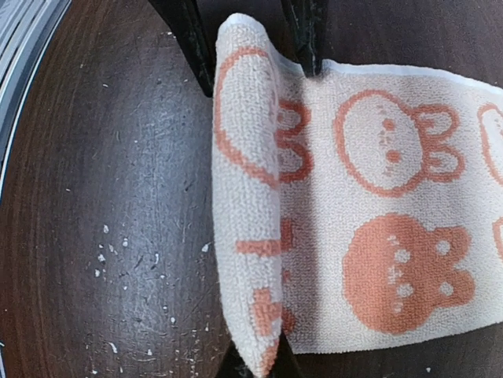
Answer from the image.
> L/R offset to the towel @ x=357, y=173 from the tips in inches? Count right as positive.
1.6
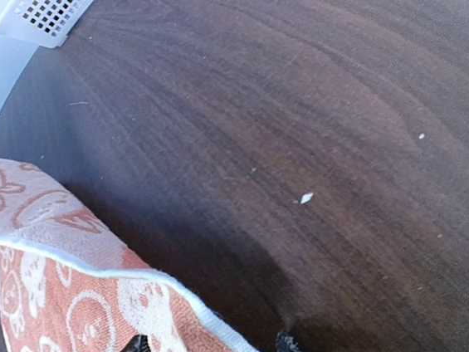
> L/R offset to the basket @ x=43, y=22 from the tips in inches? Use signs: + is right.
-8.9
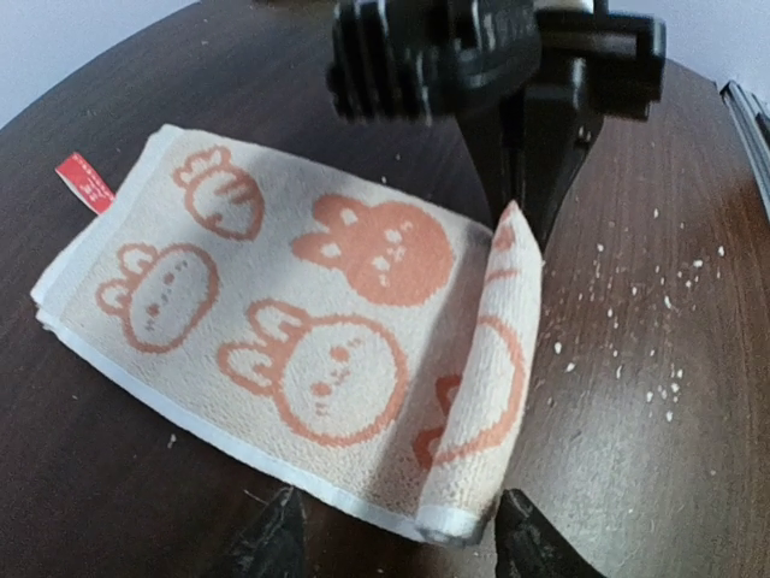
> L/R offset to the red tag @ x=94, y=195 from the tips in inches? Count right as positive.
-6.4
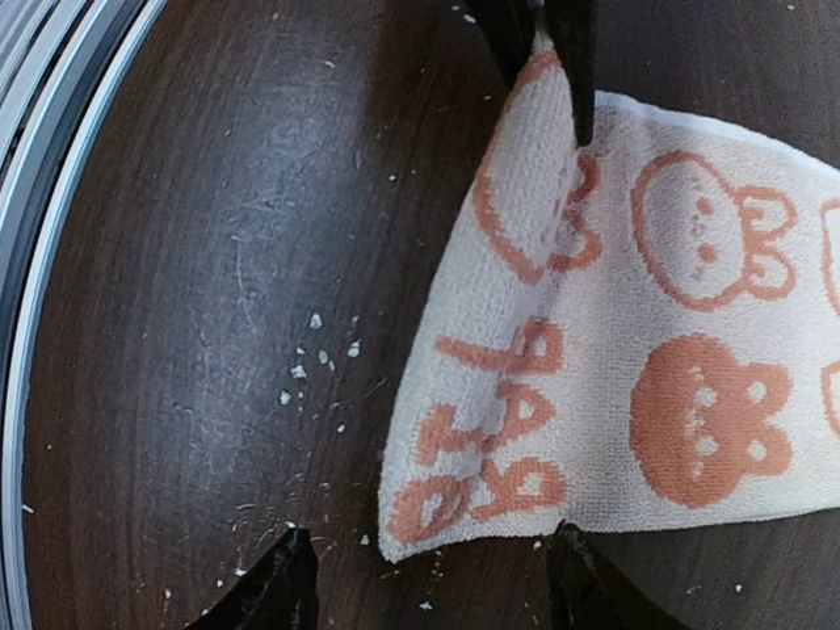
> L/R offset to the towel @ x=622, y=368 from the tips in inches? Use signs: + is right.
2.1
